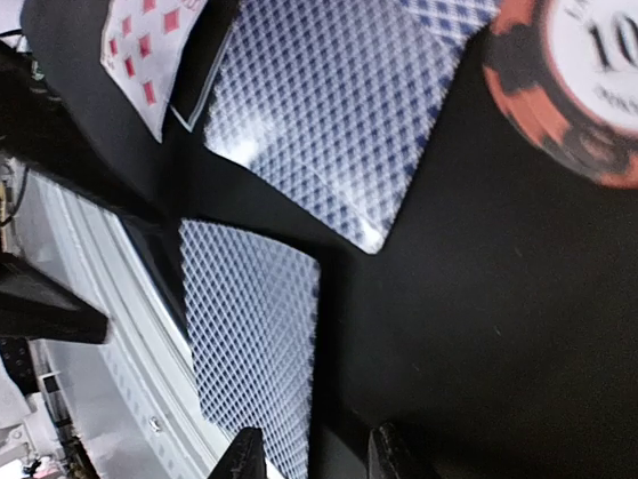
The lateral and vertical move bringing the gripper in line with the grey-blue-backed playing card at (333, 84) is 0.4 centimetres to the right and 8.4 centimetres up.
The axial distance from the jaws to the grey-blue-backed playing card at (333, 84) is 2.8 centimetres.
